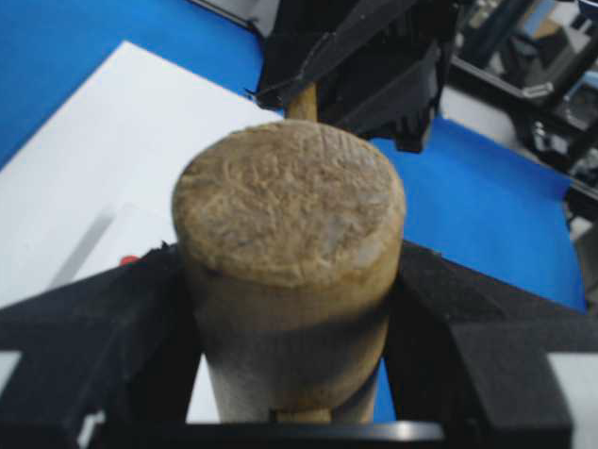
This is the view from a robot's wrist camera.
The 3D distance between point [41, 280] and point [526, 149] comes to 24.8 inches.
The vector from point [572, 297] to point [155, 71] has a length of 18.2 inches.
distance from point [214, 269] to point [87, 259] is roughly 11.9 inches
From the camera's viewpoint, the closer of point [87, 259] and point [572, 297] is point [87, 259].
Relative to the camera, point [526, 149] sits at a depth of 30.9 inches.
Out of point [155, 71] and point [214, 269], closest to the camera is point [214, 269].
For point [528, 237] versus point [41, 280], the deeper object is point [528, 237].
